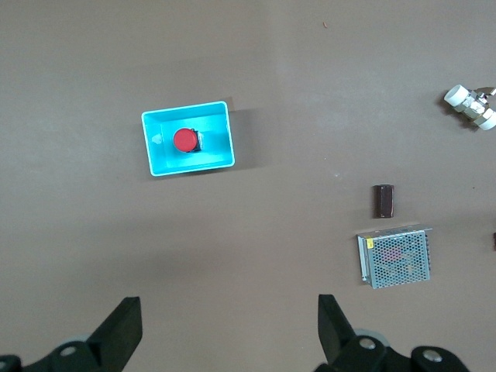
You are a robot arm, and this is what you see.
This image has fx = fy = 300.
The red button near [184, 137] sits 49 cm from the camera.
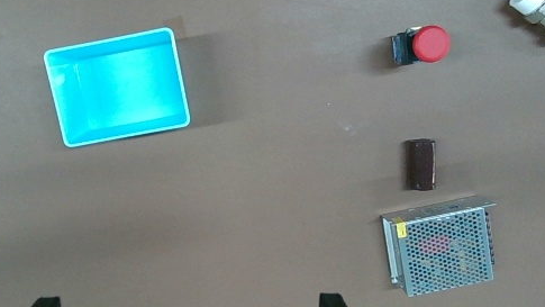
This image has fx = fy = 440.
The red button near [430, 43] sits 46 cm from the camera.
